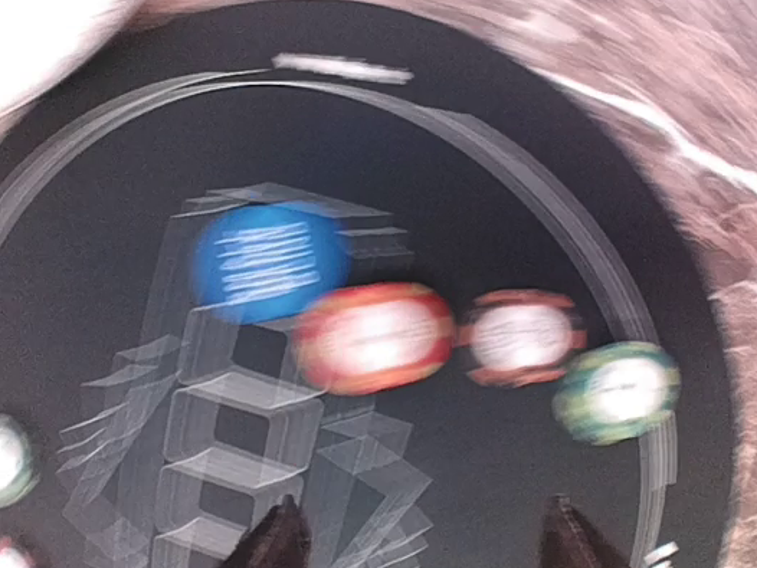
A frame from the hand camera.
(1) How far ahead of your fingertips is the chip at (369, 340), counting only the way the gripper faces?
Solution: Roughly 4.0in ahead of the tips.
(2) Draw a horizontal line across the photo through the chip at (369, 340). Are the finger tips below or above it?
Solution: In the photo, the finger tips are below the chip at (369, 340).
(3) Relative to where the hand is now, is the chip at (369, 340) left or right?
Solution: For the chip at (369, 340), it's left.
